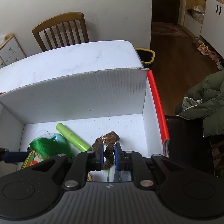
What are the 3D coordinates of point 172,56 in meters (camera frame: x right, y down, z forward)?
(0.794, -0.731, 1.461)

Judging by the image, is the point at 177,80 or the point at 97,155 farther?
the point at 177,80

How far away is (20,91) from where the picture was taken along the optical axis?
17.1cm

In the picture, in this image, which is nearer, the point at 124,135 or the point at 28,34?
the point at 124,135

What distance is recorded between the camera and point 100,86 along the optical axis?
0.583ft

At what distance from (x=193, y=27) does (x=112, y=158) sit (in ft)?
8.821

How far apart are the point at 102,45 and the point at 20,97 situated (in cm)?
30.8

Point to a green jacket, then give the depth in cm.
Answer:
[214, 103], 37.3 cm

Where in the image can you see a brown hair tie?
(110, 138)

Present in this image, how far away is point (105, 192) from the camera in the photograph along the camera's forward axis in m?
0.049

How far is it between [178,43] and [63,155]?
222.5 centimetres

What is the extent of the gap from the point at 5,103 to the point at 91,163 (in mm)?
220

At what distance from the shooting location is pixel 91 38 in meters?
1.023

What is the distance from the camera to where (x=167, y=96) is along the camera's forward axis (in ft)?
3.716

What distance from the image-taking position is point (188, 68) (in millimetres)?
1334

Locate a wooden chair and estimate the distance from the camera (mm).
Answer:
(62,29), 844 mm

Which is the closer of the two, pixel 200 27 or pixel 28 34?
pixel 28 34

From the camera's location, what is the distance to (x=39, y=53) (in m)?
0.435

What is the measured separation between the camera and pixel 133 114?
0.239 metres

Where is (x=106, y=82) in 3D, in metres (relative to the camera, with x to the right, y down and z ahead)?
(-0.008, -0.040, 0.173)
